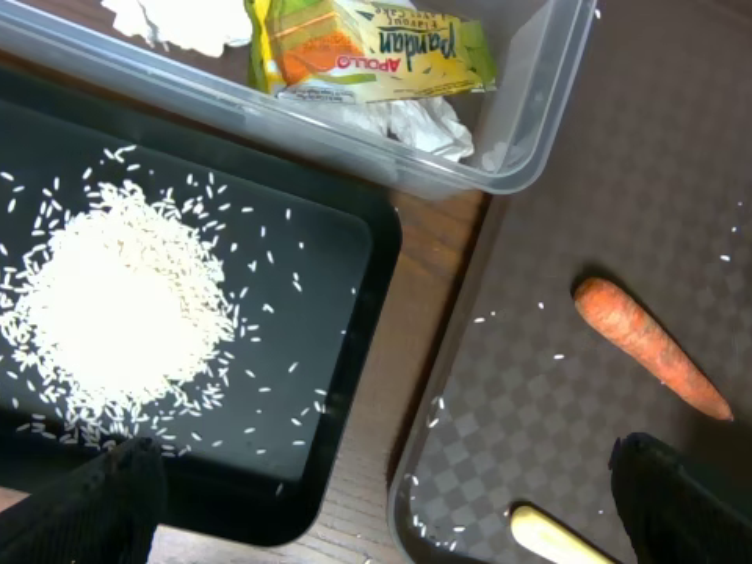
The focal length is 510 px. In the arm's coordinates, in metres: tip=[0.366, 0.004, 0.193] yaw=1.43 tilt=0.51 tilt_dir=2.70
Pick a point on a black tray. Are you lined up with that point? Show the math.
Black tray: pixel (38, 132)
Going straight down, the gripper lands at: (327, 350)
Offset right in the image ≈ -0.156 m
Offset up in the image ≈ 0.118 m
Image right, in the arm's axes = (cos(yaw), sin(yaw)) = (cos(1.43), sin(1.43)) = (0.140, 0.990)
Image up, in the arm's axes = (-sin(yaw), cos(yaw)) = (-0.990, 0.140)
Move = offset right * image right + offset up * image up = -0.156 * (0.140, 0.990) + 0.118 * (-0.990, 0.140) = (-0.139, -0.138) m
Target = tip + move = (0.366, 0.004) + (-0.139, -0.138) = (0.227, -0.134) m
Length of the move = sqrt((-0.139)^2 + (-0.138)^2) = 0.196 m
Lined up (within 0.02 m)? 0.196 >= 0.02, so no
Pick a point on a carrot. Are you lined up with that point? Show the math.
Carrot: pixel (616, 315)
Going straight down, the gripper lands at: (327, 350)
Offset right in the image ≈ 0.170 m
Offset up in the image ≈ 0.021 m
Image right, in the arm's axes = (cos(yaw), sin(yaw)) = (cos(1.43), sin(1.43)) = (0.140, 0.990)
Image up, in the arm's axes = (-sin(yaw), cos(yaw)) = (-0.990, 0.140)
Move = offset right * image right + offset up * image up = 0.170 * (0.140, 0.990) + 0.021 * (-0.990, 0.140) = (0.003, 0.171) m
Target = tip + move = (0.366, 0.004) + (0.003, 0.171) = (0.369, 0.175) m
Length of the move = sqrt(0.003^2 + 0.171^2) = 0.171 m
Lined up (within 0.02 m)? 0.171 >= 0.02, so no
